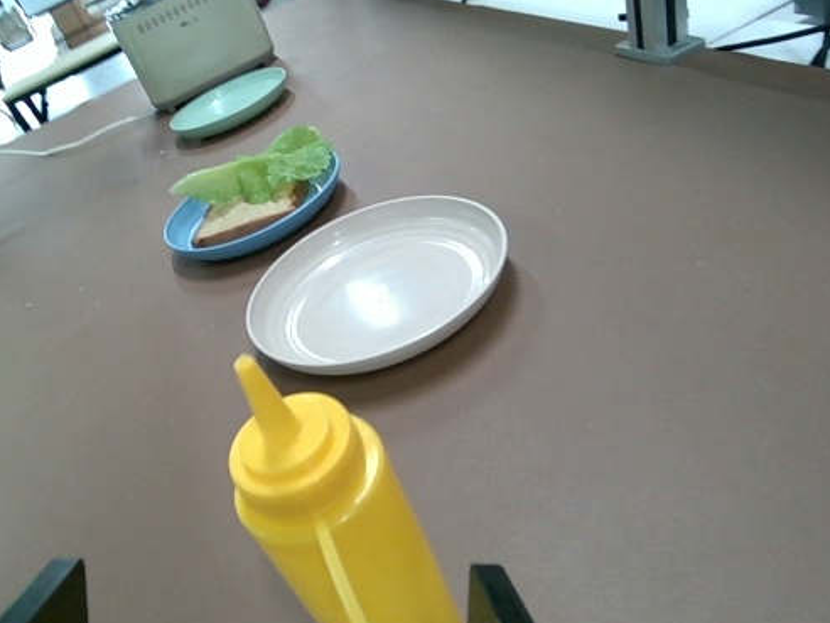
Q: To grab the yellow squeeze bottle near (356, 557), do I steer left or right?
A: right
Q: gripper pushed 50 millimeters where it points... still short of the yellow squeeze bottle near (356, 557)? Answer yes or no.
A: no
